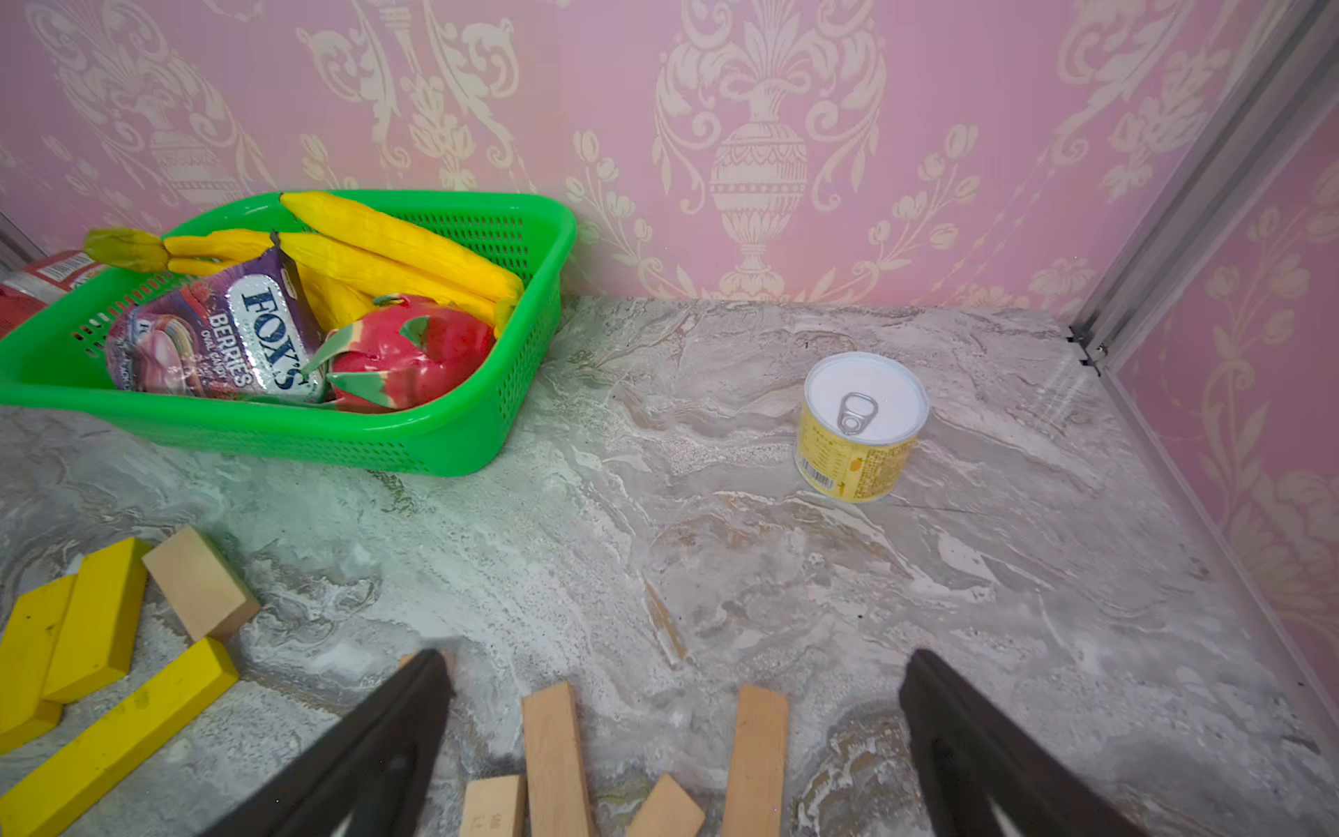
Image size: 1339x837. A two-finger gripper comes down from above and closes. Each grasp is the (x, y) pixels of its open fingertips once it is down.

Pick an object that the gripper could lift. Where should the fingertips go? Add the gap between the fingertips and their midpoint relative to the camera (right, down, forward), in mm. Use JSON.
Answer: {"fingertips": [[789, 405], [925, 450]], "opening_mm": 90, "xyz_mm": [126, 10, 319]}

